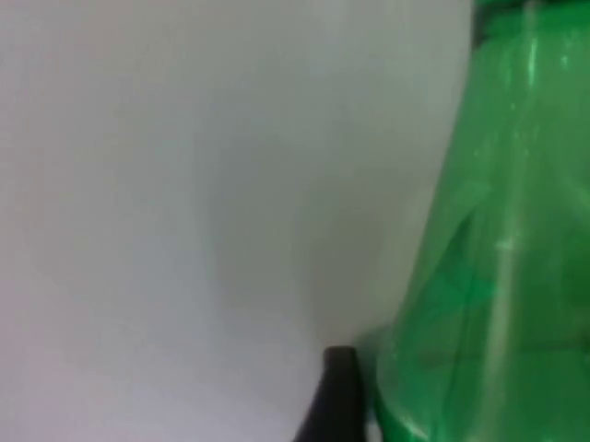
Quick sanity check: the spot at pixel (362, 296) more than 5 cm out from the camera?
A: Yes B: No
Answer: A
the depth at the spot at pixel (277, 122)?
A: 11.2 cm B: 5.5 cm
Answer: A
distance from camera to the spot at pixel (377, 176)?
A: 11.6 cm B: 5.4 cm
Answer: A
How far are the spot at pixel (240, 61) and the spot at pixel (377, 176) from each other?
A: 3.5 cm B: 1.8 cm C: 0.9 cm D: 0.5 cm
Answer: A
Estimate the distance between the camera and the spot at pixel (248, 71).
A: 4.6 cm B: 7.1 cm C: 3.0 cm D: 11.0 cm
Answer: D
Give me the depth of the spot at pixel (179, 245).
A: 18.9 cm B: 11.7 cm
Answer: B
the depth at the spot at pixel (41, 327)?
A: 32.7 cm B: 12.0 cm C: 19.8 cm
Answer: B
